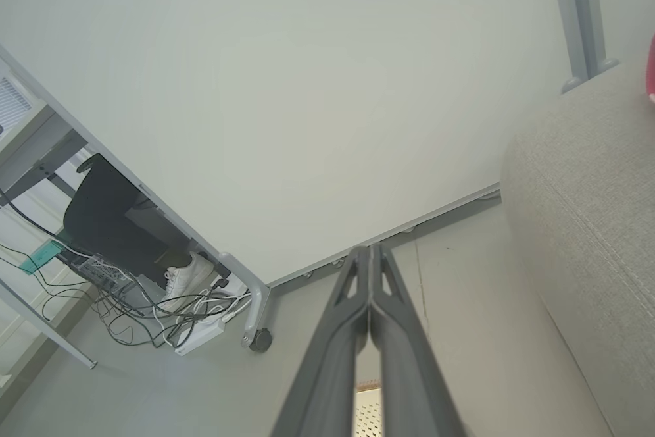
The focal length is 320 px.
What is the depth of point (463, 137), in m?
0.729
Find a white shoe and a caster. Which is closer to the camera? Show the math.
White shoe: pixel (186, 278), depth ≈ 144.4 cm
Caster: pixel (262, 342), depth ≈ 90.4 cm
Comparison: 90.4 < 144.4
Answer: caster
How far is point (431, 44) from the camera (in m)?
0.615
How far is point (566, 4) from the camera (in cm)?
57.8
